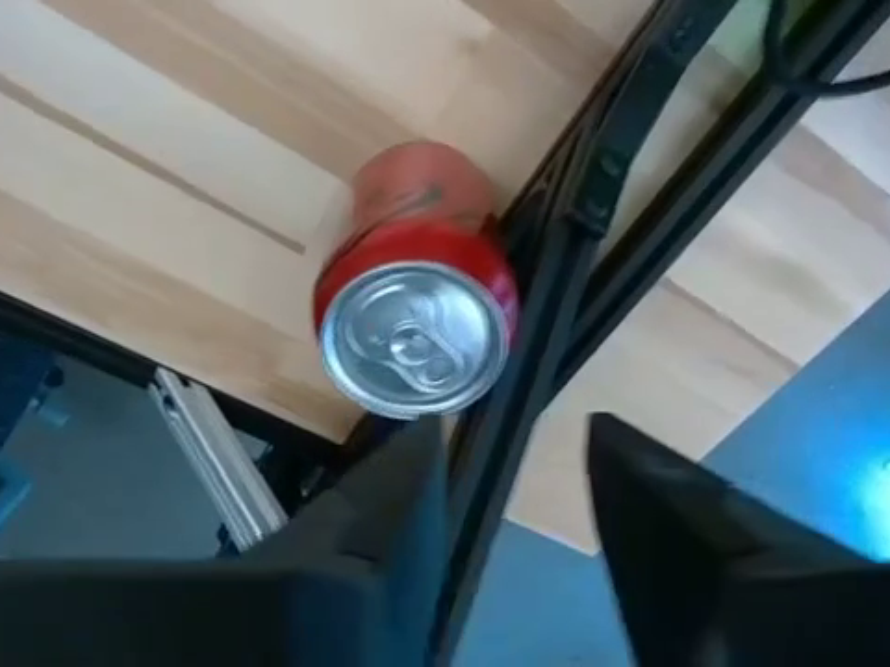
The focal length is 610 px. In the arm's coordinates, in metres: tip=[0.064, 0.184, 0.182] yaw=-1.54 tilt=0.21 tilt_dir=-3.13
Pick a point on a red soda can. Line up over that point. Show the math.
Red soda can: pixel (414, 293)
Going straight down, the gripper lands at: (495, 253)
Gap right in the image ≈ -0.023 m
Gap up in the image ≈ -0.006 m
Image right, in the arm's axes = (cos(yaw), sin(yaw)) = (cos(-1.54), sin(-1.54)) = (0.031, -1.000)
Image up, in the arm's axes = (-sin(yaw), cos(yaw)) = (1.000, 0.031)
Move = gap right × image right + gap up × image up = -0.023 × (0.031, -1.000) + (-0.006) × (1.000, 0.031) = (-0.007, 0.023) m
New position = tip + move = (0.064, 0.184) + (-0.007, 0.023) = (0.057, 0.207) m
Distance to move = √((-0.007)² + 0.023²) = 0.024 m
Lined up before moving (within 0.02 m)? 0.024 ≥ 0.02, so no
